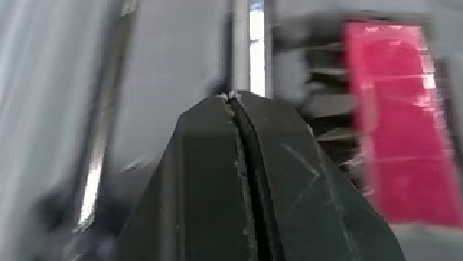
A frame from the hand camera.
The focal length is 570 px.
Prompt: Before I do anything, I need to know how wide the pink bit block seen at <406, 118> is. Answer in millimetres.
Response: 18 millimeters or so.

Prompt: Say the depth of the pink bit block seen at <406, 118>. Answer in millimetres.
Response: Approximately 108 millimeters.

